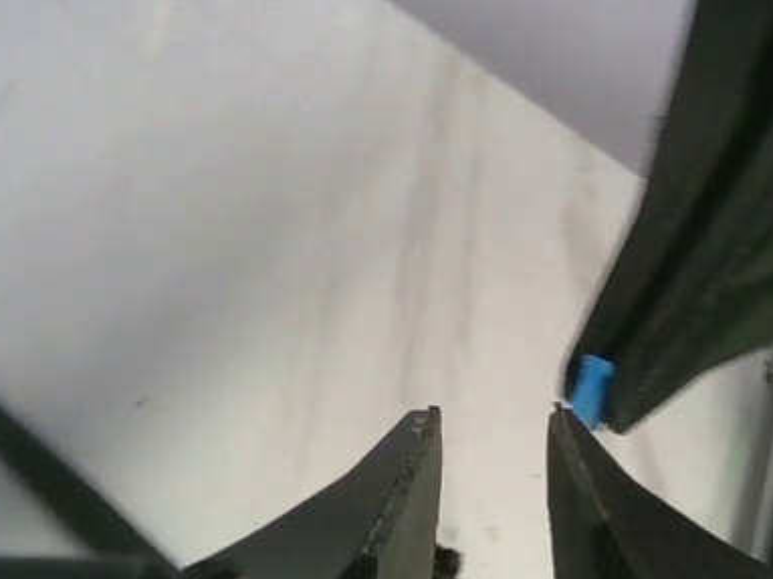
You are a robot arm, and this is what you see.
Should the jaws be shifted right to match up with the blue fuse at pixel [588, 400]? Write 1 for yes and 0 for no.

1

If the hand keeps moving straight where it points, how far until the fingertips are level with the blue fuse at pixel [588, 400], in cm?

0.9 centimeters

